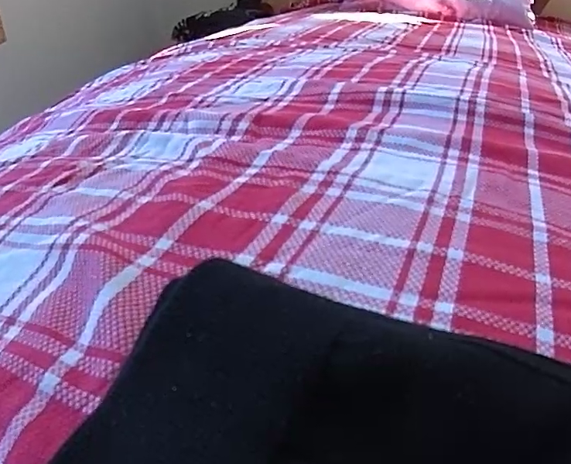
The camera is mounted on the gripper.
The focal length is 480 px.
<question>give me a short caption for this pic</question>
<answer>Black fabric on a plaid bed</answer>
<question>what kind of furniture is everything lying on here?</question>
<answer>A bed</answer>
<question>What's nearer the camera in this picture, the surface at (268, 456) or the surface at (332, 177)?</question>
<answer>The surface at (268, 456).</answer>
<question>Depth to the red plaid bedspread at (268, 159), please. Write numbers in words.</question>
<answer>Twenty-nine centimetres.</answer>
<question>Could you figure out which of the surface at (427, 84) and the surface at (164, 3) is farther away?</question>
<answer>The surface at (164, 3).</answer>
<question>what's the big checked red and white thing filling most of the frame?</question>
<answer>It's a plaid bedspread or blanket.</answer>
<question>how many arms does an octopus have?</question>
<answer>Eight</answer>
